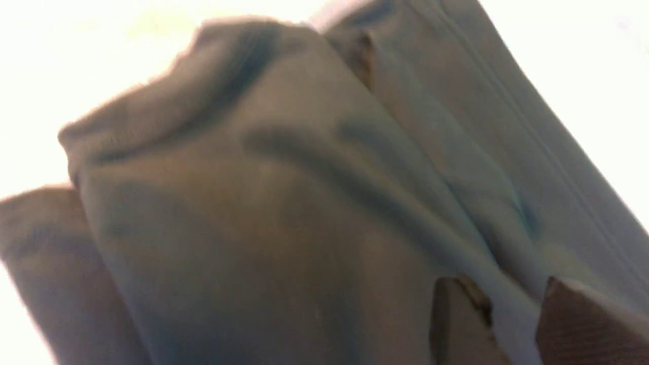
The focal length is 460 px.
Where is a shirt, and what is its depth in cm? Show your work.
Location: (284, 213)
Edges: (72, 182), (606, 182)
Apparent size = 606 − 72 = 534 px
Physical size ≈ 25.2 cm
Depth = focal length × physical size / apparent size = 460 × 25.2 / 534 = 21.7 cm
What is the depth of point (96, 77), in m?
0.232
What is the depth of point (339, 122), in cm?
22.5
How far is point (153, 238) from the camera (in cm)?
21.2
